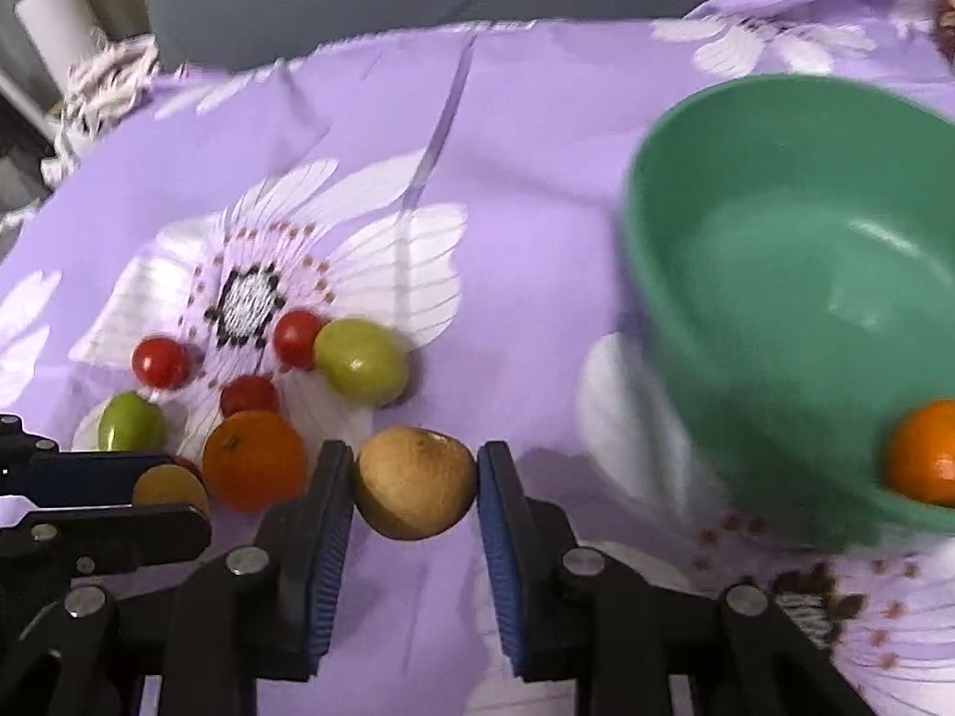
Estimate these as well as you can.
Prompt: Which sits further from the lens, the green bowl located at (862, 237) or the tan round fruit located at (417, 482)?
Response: the green bowl

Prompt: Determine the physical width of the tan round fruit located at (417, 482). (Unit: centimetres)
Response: ~2.4 centimetres

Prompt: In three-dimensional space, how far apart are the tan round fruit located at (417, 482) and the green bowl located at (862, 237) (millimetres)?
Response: ~247 millimetres

